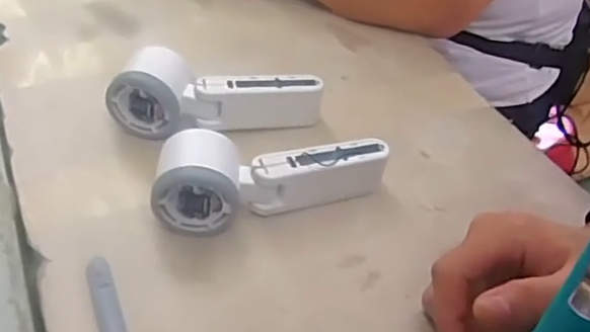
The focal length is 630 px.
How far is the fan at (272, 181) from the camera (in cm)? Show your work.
Edges: (155, 174), (378, 187)
True span: about 15.5 cm
Span in pixels = sqrt((378 - 155)^2 + (187 - 174)^2) = 223 px
Depth = focal length * true span / span in pixels = 630 * 15.5 / 223 = 43.8 cm
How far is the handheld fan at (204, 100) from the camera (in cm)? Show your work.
Edges: (108, 84), (315, 123)
True span: about 17.1 cm
Span in pixels = sqrt((315 - 108)^2 + (123 - 84)^2) = 211 px
Depth = focal length * true span / span in pixels = 630 * 17.1 / 211 = 51.1 cm
